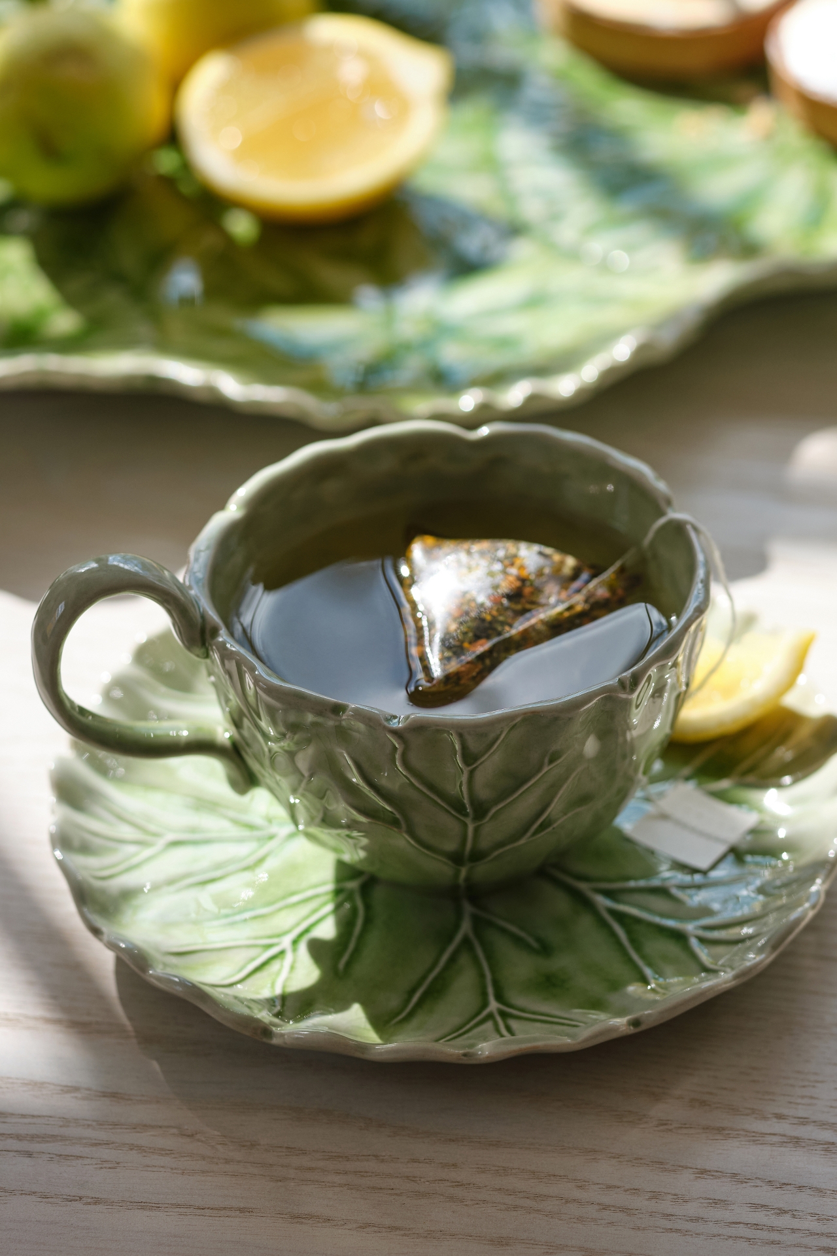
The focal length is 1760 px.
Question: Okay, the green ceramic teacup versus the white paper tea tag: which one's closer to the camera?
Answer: The green ceramic teacup.

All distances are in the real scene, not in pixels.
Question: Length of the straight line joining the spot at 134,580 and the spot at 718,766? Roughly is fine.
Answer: Approx. 120 mm.

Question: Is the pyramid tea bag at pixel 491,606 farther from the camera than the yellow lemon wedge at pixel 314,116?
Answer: No.

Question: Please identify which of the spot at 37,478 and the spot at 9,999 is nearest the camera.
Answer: The spot at 9,999.

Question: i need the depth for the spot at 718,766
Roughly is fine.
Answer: Approx. 337 mm.

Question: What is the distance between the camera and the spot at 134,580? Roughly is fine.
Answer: Approx. 291 mm.

